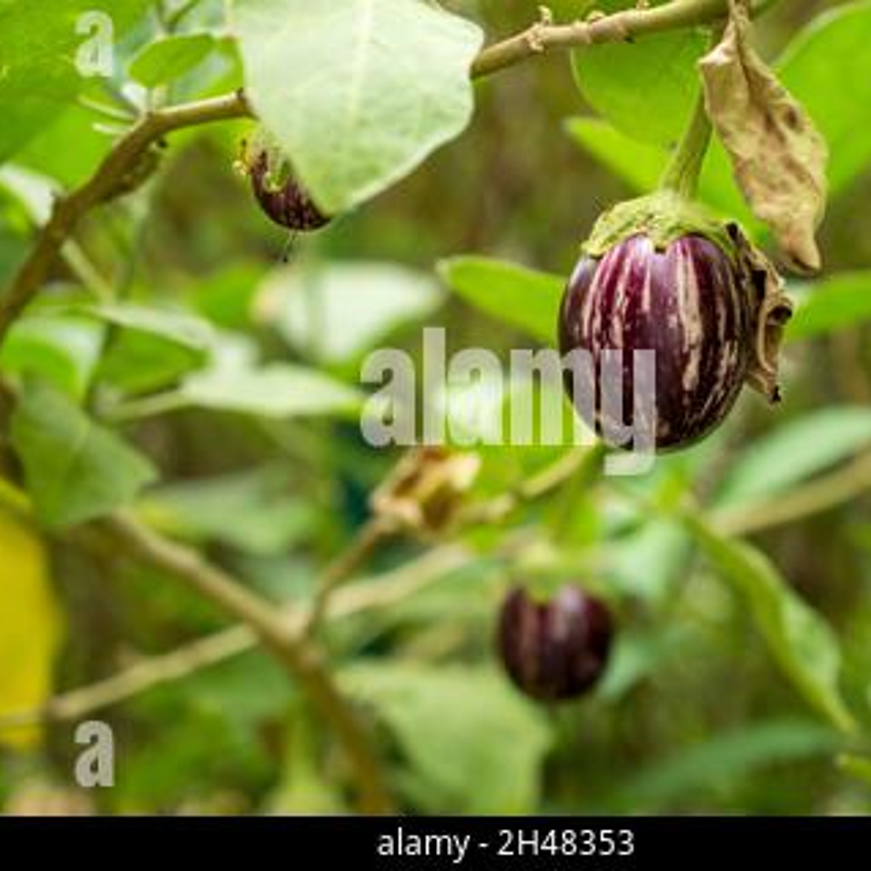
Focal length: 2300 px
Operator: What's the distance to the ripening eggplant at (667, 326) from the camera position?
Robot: 632 millimetres
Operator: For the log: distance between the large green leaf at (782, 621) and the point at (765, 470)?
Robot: 296 millimetres
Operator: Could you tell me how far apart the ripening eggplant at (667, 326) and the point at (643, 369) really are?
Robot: 14 millimetres
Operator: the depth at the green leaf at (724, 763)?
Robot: 1086 millimetres
